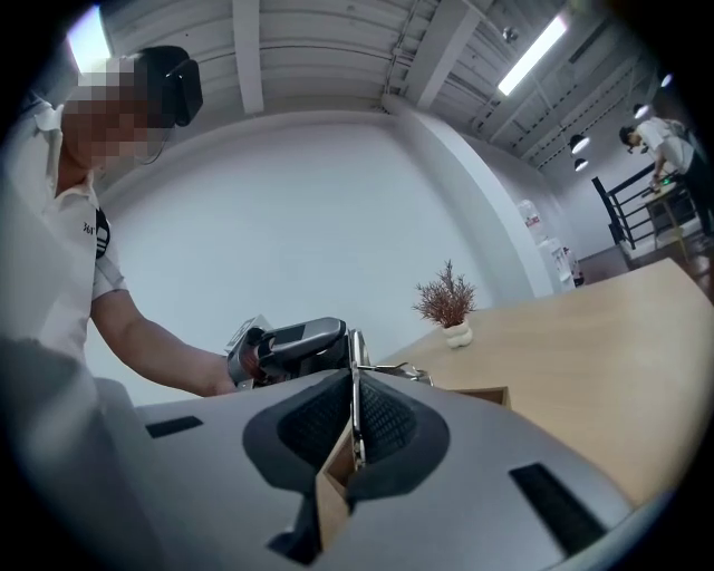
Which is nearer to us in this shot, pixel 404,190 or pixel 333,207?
pixel 333,207
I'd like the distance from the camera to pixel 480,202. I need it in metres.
0.920 m
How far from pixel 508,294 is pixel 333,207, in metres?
1.269 m
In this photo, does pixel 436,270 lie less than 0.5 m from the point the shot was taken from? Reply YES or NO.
NO
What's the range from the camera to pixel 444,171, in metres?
1.045 m
